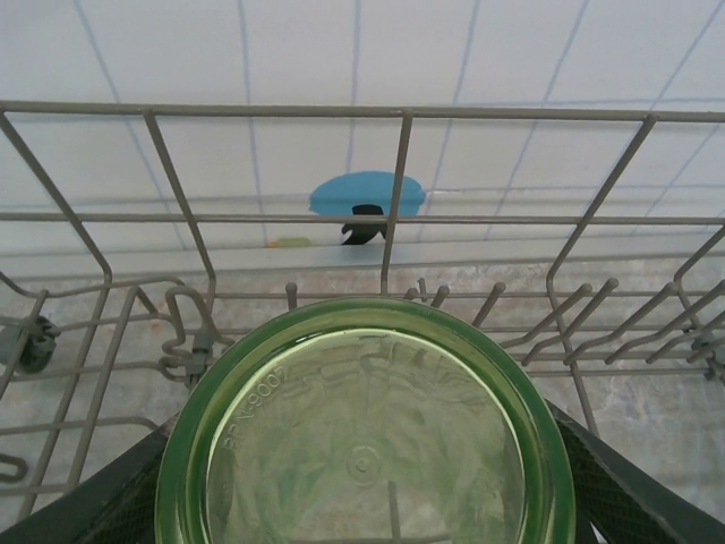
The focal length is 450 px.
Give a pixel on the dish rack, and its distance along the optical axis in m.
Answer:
(391,217), 0.240 m

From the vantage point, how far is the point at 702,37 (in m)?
0.262

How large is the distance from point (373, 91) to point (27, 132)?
0.720 ft

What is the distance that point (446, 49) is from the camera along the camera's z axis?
0.256 metres

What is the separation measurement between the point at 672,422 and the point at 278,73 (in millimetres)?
328

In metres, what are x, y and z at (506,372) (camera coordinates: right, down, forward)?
(0.030, 0.020, 0.091)

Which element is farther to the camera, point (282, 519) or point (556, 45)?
point (556, 45)

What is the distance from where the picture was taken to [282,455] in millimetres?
87

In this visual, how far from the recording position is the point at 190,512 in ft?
0.244

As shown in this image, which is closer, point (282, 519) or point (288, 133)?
point (282, 519)

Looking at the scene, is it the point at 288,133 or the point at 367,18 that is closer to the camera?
the point at 367,18

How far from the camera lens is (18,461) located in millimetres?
251

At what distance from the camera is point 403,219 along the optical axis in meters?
0.247

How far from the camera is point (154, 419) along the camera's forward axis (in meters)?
0.267

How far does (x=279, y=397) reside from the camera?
0.294 ft

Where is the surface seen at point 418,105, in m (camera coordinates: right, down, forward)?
(0.037, -0.108, 0.285)

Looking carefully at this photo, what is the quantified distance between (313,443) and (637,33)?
0.973 feet

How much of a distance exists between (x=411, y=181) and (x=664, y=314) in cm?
20.3
